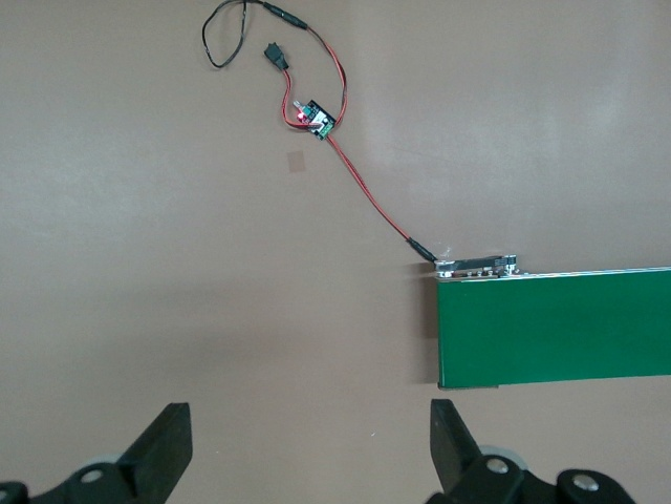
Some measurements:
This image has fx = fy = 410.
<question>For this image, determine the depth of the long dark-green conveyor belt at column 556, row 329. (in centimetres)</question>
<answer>55.0 centimetres</answer>
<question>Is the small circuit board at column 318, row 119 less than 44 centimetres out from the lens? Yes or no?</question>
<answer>no</answer>
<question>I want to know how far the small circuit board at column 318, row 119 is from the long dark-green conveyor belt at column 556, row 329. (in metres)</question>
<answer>0.439 metres</answer>
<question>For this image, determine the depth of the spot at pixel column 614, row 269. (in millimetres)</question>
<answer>611 millimetres</answer>
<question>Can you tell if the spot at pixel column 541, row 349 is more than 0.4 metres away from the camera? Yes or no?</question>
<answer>yes</answer>
